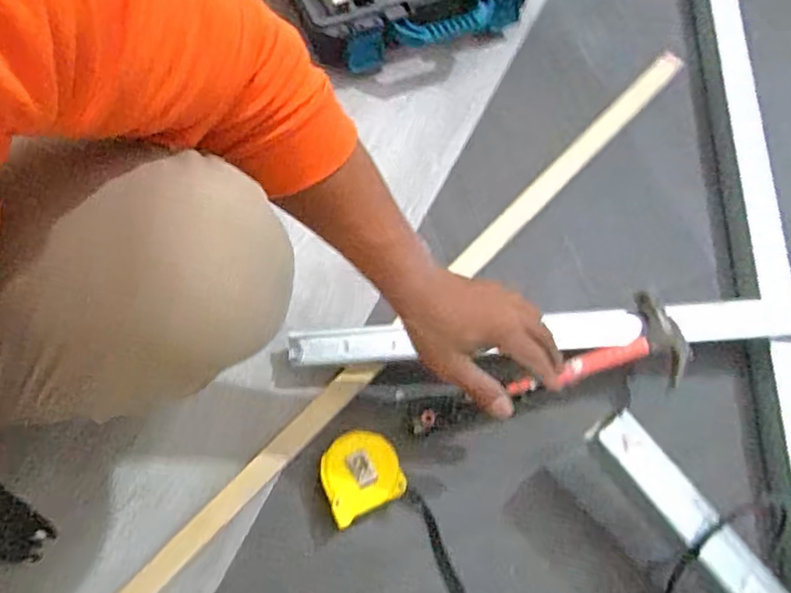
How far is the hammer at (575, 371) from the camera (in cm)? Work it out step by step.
Edge pixels: (416, 436), (661, 306)
Physical size across the view ≈ 28.5 cm
Size in the image = √((661 - 416)² + (436 - 306)²) = 277 px
Focal length ≈ 600 px
Depth = focal length × physical size / size in the image = 600 × 28.5 / 277 = 61.7 cm
